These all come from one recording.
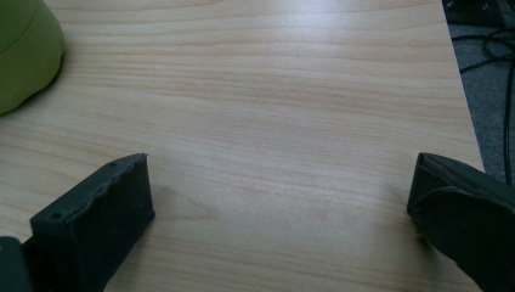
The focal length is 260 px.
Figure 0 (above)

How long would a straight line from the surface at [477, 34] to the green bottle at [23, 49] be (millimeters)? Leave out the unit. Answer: 1514
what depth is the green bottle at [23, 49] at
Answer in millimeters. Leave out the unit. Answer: 104
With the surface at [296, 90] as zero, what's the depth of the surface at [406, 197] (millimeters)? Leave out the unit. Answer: -22
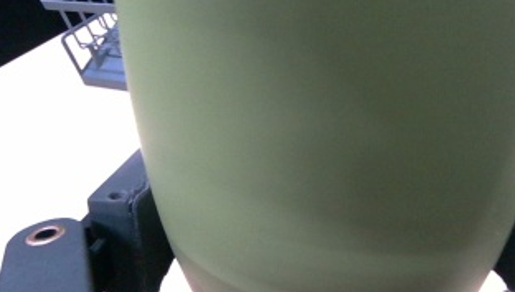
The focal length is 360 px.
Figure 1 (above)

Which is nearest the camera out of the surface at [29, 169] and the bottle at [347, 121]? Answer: bottle at [347, 121]
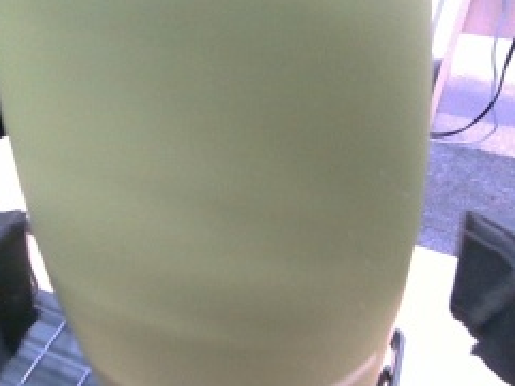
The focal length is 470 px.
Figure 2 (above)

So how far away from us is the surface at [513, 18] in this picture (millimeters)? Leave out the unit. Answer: 1278
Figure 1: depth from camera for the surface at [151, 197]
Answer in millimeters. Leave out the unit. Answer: 79
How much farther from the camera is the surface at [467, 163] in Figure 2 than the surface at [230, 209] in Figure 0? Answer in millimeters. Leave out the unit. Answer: 1378
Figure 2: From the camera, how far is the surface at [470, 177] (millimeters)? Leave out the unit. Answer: 1431
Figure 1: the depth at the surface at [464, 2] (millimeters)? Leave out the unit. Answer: 36
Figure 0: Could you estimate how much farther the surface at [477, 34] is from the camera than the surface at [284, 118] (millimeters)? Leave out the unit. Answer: 1001
